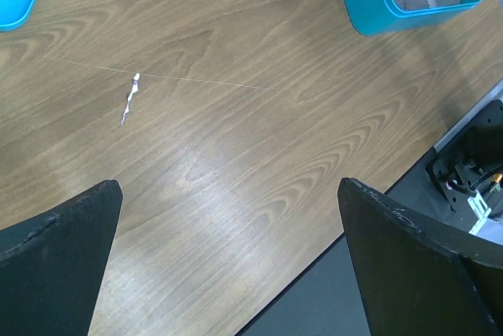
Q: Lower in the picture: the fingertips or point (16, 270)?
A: Point (16, 270).
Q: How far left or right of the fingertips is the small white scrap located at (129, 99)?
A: 8.8 centimeters to the left.
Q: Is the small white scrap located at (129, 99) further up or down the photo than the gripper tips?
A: Up.
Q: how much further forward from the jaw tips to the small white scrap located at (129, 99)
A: 16.1 centimeters.
